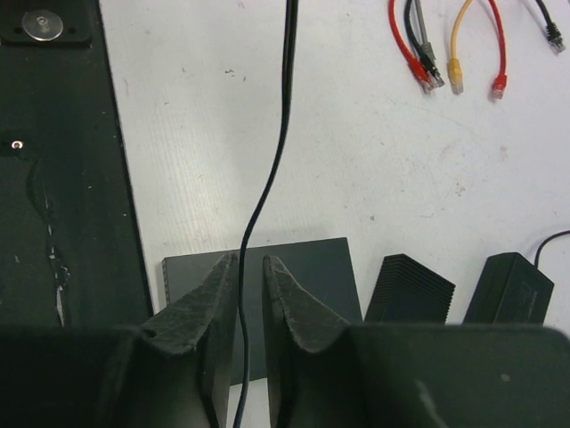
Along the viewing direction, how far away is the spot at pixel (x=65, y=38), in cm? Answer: Roughly 31.0 centimetres.
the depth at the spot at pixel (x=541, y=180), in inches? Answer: Roughly 20.0 inches.
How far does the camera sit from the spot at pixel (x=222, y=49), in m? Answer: Roughly 0.373 metres.
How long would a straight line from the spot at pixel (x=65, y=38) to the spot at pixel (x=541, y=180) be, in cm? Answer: Roughly 55.3 centimetres.
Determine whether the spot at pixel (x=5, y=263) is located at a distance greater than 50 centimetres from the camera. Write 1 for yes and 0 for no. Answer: 0
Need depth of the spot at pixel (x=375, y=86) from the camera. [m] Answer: Roughly 0.437 metres.
